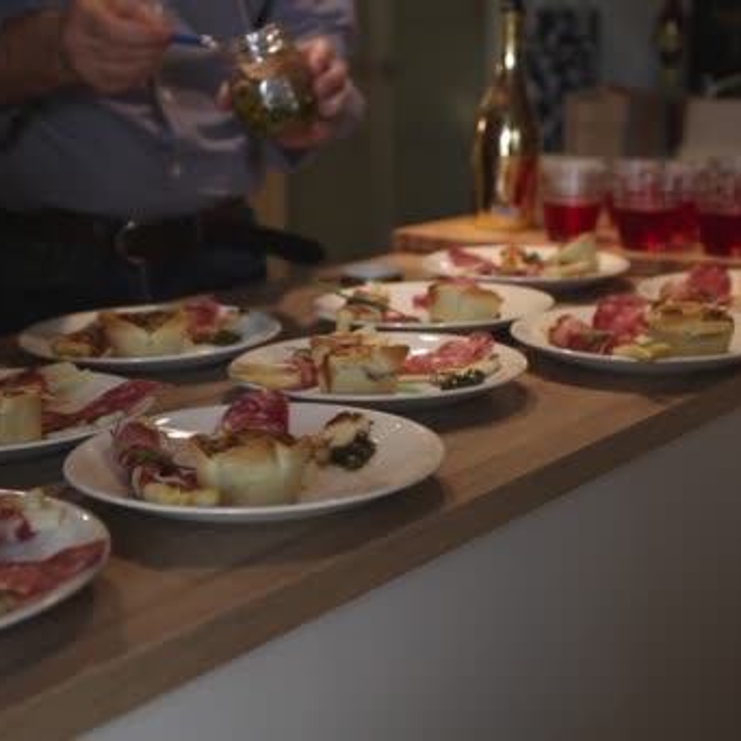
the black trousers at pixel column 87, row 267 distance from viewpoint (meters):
2.28
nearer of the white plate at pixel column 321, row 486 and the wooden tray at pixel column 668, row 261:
white plate
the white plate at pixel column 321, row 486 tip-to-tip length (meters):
0.26
